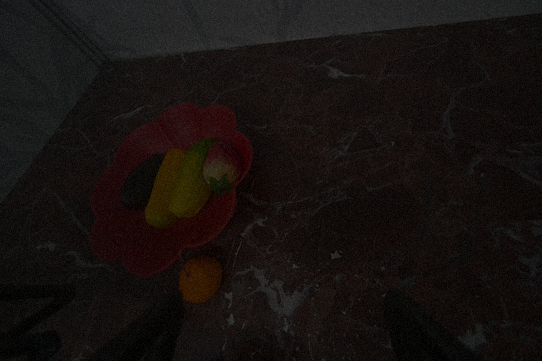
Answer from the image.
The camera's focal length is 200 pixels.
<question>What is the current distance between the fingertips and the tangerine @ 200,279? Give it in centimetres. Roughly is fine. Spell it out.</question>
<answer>seventeen centimetres</answer>
